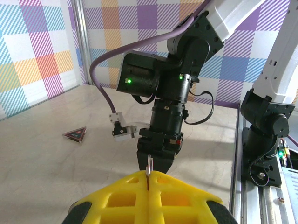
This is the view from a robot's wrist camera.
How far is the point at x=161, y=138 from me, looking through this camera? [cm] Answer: 28.3
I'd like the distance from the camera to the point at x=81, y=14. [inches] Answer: 32.6
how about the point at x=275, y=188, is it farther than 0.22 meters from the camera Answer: yes
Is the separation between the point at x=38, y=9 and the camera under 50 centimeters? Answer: no
